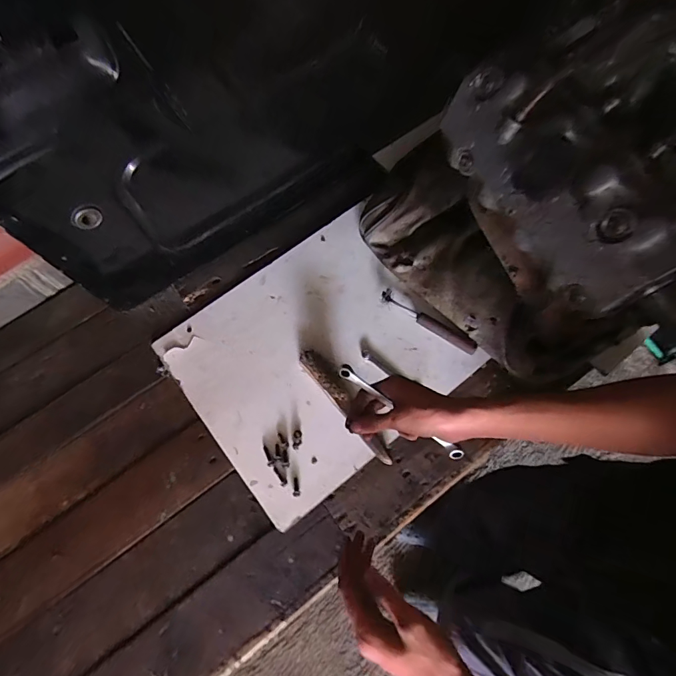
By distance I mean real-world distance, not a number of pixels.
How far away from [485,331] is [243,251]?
43.3 centimetres

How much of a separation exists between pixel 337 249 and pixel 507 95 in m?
0.351

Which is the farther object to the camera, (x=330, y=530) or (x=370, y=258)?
(x=370, y=258)

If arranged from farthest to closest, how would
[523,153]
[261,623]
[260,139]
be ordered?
[260,139] → [261,623] → [523,153]

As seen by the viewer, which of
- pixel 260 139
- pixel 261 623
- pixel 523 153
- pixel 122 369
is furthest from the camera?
pixel 260 139

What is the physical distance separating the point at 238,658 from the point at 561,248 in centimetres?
64.7

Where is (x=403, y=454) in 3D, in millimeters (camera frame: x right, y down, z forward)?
(99, 175, 627)

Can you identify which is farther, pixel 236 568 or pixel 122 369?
pixel 122 369

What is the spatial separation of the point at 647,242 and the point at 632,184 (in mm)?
58

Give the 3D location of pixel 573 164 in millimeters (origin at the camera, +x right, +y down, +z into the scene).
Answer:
(241, -178, 432)

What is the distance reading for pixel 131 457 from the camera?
0.632m

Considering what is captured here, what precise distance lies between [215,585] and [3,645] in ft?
0.923

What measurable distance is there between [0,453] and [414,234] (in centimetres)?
74.2

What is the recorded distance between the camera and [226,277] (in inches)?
28.80

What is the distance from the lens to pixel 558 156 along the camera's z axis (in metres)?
0.437

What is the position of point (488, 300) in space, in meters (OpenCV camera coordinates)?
(0.234, -0.059, 0.653)

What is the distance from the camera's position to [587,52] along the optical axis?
0.453 metres

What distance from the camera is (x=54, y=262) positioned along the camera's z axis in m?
0.516

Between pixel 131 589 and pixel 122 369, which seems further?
pixel 122 369

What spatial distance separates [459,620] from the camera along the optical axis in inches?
27.18

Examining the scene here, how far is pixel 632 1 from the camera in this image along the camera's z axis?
1.429ft

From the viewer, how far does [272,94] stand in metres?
0.746

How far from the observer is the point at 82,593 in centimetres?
57.2
